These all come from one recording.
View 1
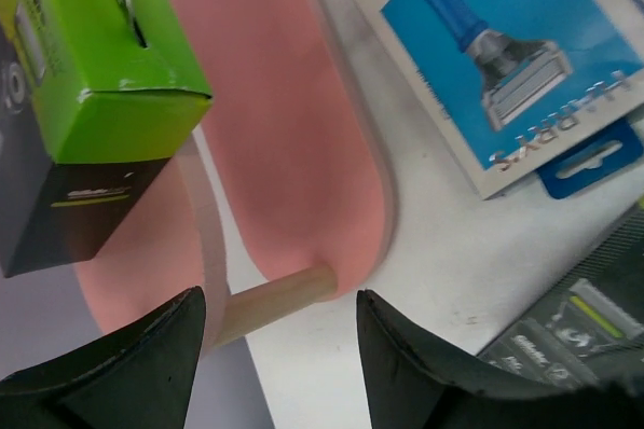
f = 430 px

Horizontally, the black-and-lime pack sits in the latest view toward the left.
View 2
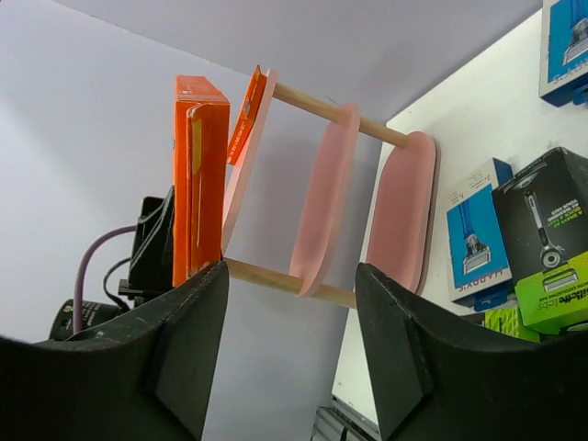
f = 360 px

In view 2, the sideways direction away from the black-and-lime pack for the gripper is left.
